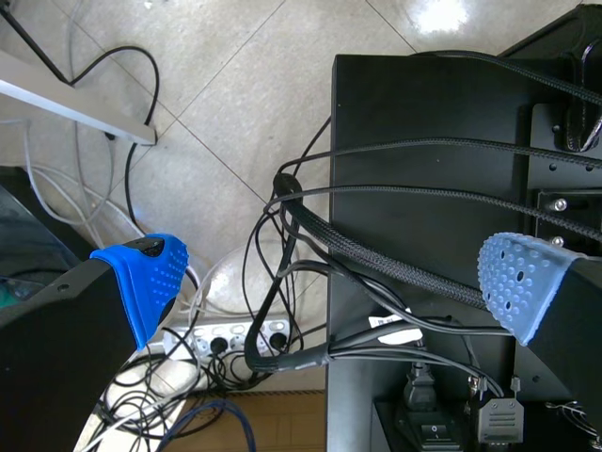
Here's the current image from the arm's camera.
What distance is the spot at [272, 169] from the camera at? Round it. 0.80 m, roughly.
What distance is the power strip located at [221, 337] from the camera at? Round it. 0.81 m, roughly.
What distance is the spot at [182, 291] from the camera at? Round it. 0.82 m, roughly.
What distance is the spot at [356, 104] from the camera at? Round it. 0.30 m, roughly.
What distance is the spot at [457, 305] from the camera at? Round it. 0.32 m, roughly.
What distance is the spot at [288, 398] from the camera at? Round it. 0.83 m, roughly.
